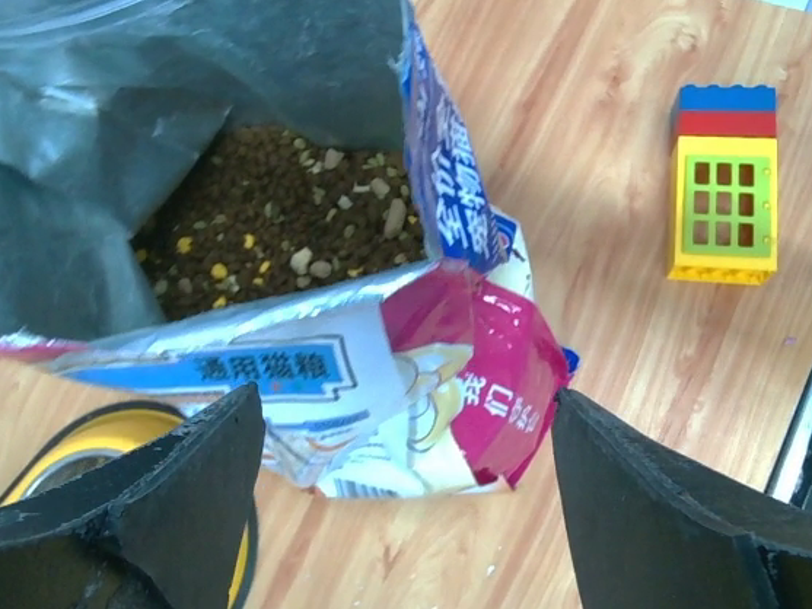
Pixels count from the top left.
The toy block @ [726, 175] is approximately 7 centimetres in width.
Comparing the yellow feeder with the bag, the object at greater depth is the yellow feeder.
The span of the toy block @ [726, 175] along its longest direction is 10 centimetres.
